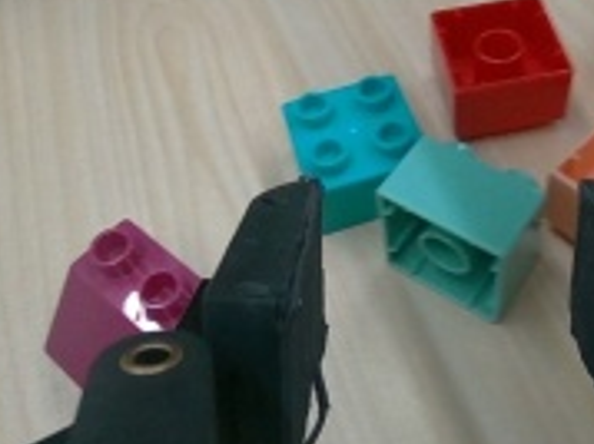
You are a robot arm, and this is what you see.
- Measure the spot at pixel [44, 395] to the spot at pixel [389, 173], straight line. (Unit: mm) Just the number.
= 95
- Measure the spot at pixel [529, 180] to the spot at pixel [316, 101], straight line. (Unit: mm) Just the number.
= 60
- Measure the spot at pixel [64, 207] to the spot at pixel [393, 67], straight line. (Unit: mm) Just the number.
= 102
- What is the distance between the camera and the spot at pixel [64, 207]? (Unit: mm) Just the number.
= 208
- Please report the distance between the lens and the spot at pixel [316, 101]. (Unit: mm) Just the number.
= 185
- Between the spot at pixel [482, 395] and the spot at pixel [393, 67], how much farther out is the latter? (Unit: mm) Just the number.
= 60
- What's the distance to the spot at pixel [389, 173] from the camera position? (Unit: mm) Just the number.
= 173
- What is the distance between the camera and the spot at pixel [529, 180]? (Unit: mm) Just the number.
= 152
